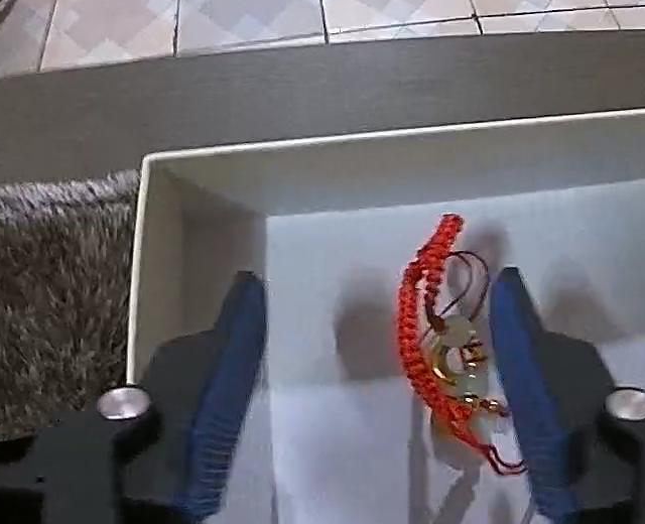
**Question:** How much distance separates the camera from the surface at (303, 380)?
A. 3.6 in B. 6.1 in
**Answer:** B. 6.1 in

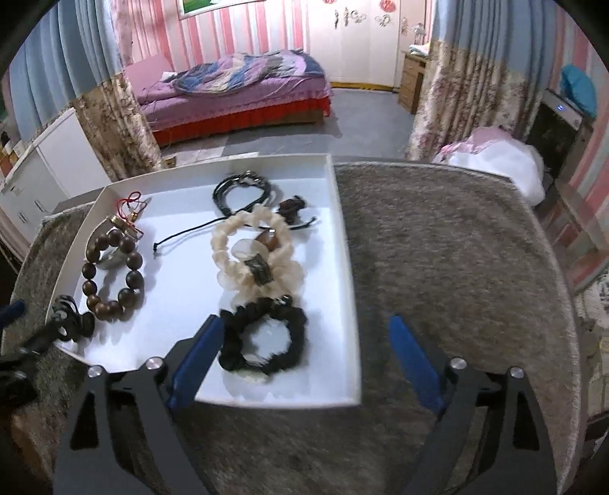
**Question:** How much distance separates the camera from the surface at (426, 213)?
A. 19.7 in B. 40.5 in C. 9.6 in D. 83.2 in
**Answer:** C. 9.6 in

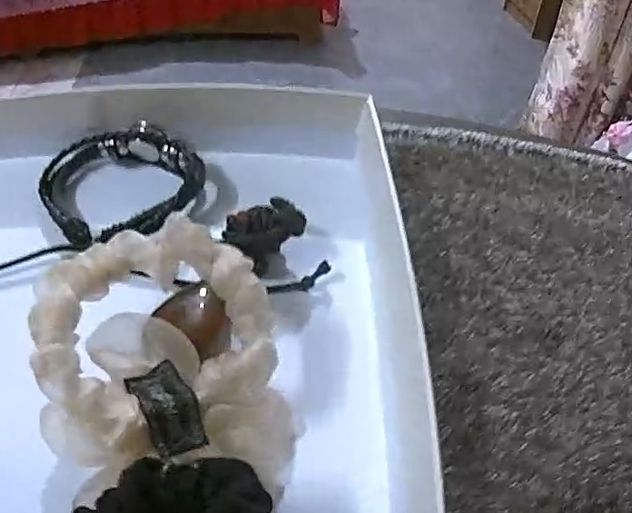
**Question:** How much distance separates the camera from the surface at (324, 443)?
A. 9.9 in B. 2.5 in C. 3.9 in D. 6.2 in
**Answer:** D. 6.2 in

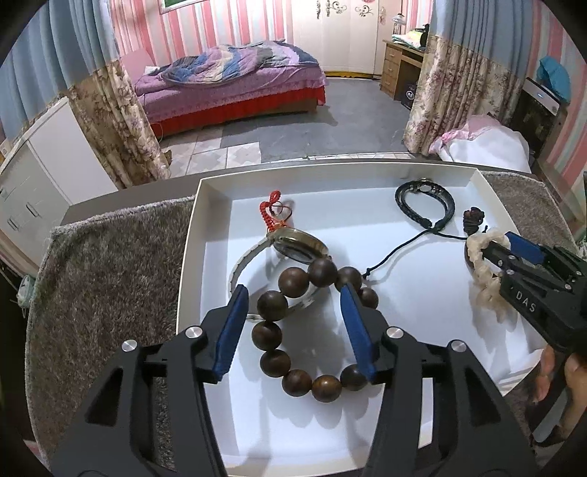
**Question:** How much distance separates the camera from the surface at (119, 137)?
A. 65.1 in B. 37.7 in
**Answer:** B. 37.7 in

